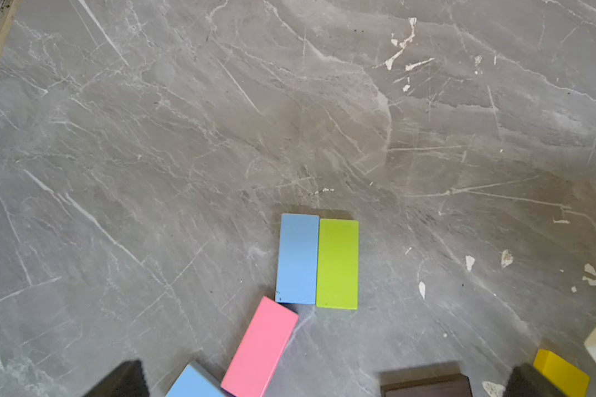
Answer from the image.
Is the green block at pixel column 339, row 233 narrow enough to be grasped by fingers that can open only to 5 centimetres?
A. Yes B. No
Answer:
A
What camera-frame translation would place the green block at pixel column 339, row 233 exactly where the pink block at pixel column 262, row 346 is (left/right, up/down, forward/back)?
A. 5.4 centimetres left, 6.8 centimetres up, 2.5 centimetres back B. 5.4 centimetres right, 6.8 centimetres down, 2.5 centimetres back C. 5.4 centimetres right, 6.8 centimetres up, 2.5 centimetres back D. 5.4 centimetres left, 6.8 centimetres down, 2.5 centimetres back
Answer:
D
